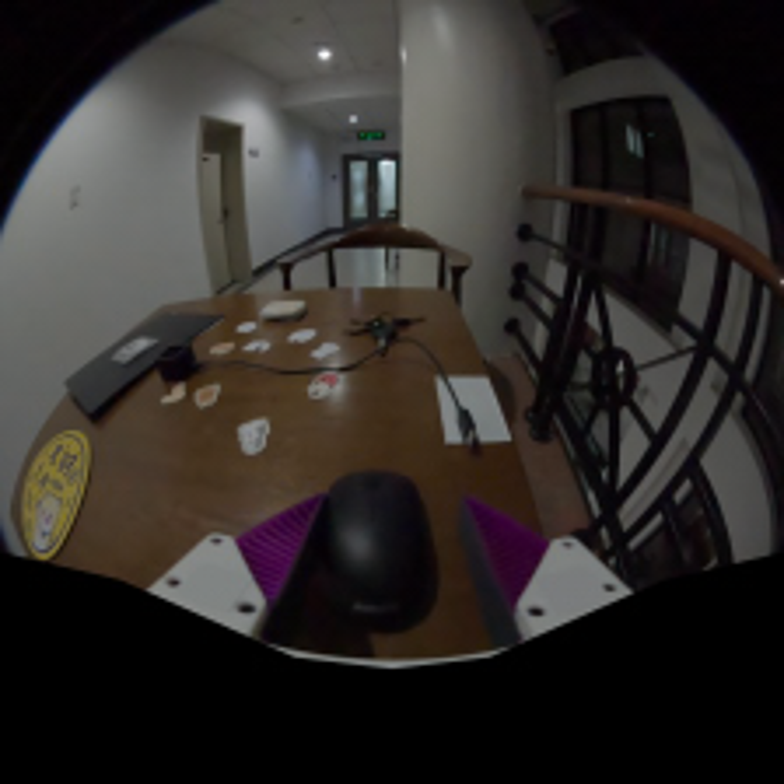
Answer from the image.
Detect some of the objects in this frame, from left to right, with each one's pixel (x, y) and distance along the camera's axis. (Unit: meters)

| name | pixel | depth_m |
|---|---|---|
| small black box | [176, 362] | 0.321 |
| small white sticker | [253, 435] | 0.257 |
| small white sticker | [323, 351] | 0.382 |
| wooden chair | [453, 264] | 0.830 |
| black cable | [467, 425] | 0.261 |
| white paper sheet | [477, 397] | 0.308 |

